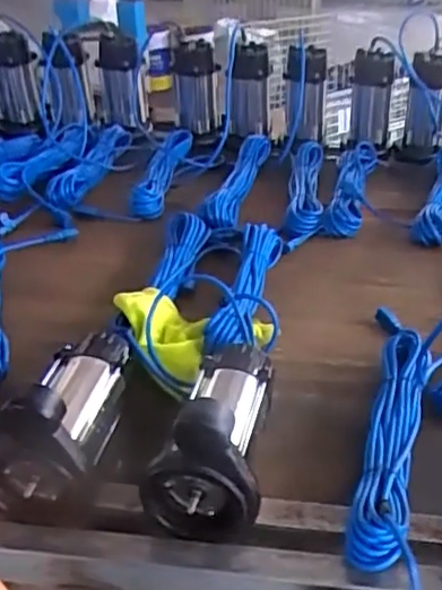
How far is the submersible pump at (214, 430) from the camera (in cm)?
76.0
